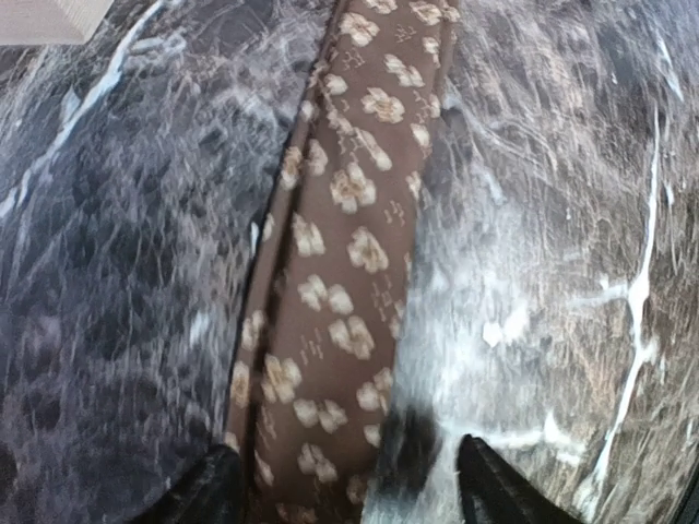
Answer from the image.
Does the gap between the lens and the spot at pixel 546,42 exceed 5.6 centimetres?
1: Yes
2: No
1: Yes
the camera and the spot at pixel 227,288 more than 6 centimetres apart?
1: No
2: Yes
2: Yes
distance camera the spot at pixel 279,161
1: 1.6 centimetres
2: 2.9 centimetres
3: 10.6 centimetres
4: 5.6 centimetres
3: 10.6 centimetres
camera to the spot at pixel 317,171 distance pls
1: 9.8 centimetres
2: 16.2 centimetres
1: 9.8 centimetres
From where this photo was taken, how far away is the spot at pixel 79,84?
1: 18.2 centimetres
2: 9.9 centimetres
2: 9.9 centimetres
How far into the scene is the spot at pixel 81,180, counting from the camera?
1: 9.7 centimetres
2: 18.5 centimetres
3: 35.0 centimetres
1: 9.7 centimetres
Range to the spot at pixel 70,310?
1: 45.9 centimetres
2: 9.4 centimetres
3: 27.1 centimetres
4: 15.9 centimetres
2: 9.4 centimetres
